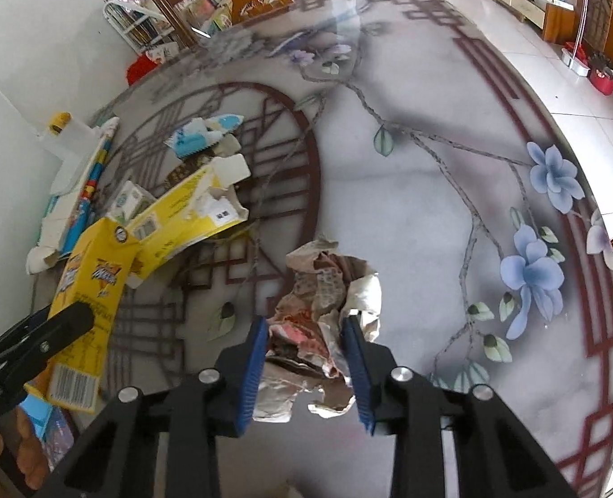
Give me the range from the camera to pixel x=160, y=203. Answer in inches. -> Pixel x=160, y=203 sits about 8.1 in away.
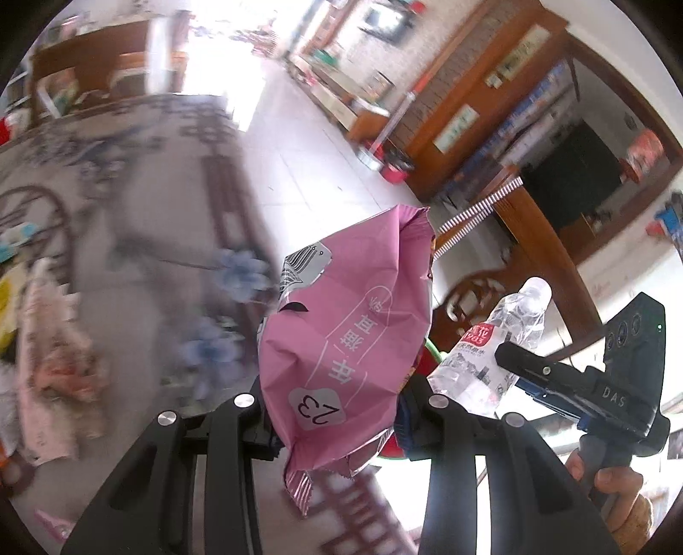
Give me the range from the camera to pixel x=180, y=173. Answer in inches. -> Pixel x=180, y=173 sits about 11.3 in away.
